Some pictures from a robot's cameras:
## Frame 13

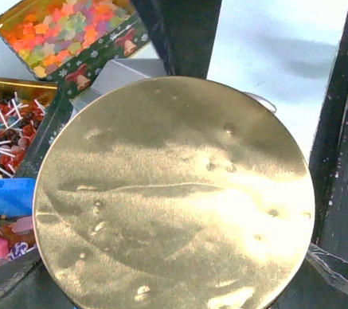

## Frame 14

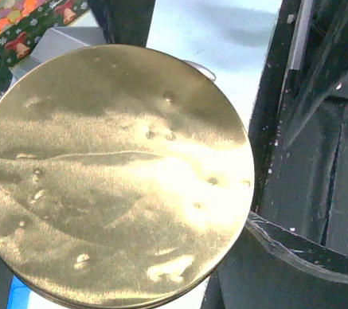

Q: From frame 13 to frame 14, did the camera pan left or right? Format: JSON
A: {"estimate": "right"}
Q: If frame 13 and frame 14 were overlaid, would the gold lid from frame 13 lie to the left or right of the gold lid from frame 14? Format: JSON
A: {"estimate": "right"}
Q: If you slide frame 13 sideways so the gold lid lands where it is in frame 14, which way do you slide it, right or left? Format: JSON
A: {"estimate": "left"}
